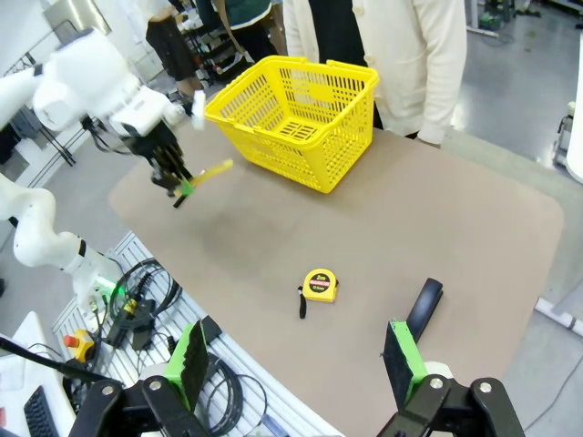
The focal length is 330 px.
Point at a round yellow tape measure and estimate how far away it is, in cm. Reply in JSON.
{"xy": [321, 282], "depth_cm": 58.3}
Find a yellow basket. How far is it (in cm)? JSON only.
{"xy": [296, 116], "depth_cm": 89.3}
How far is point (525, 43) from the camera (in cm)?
224.6
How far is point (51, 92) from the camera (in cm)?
36.1
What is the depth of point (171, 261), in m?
0.757
